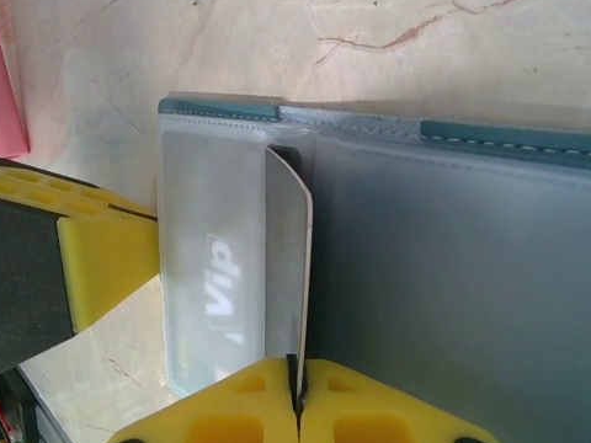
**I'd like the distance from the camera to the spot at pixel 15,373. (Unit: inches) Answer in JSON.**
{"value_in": 15.4}

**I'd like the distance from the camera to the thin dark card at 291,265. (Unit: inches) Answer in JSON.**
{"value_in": 4.4}

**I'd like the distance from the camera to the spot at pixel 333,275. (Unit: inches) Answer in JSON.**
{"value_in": 4.3}

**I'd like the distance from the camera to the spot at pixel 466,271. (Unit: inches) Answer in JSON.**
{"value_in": 3.4}

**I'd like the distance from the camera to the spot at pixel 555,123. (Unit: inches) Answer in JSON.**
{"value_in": 3.0}

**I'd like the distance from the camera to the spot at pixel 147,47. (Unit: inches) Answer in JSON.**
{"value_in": 6.4}

